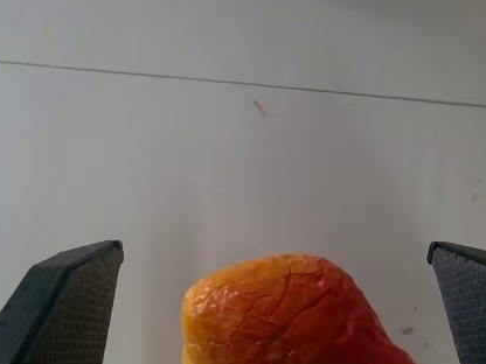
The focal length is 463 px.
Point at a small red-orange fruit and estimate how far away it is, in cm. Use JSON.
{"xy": [307, 346], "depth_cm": 11.4}
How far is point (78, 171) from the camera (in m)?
0.191
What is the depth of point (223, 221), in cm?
18.3
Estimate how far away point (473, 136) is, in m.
0.221
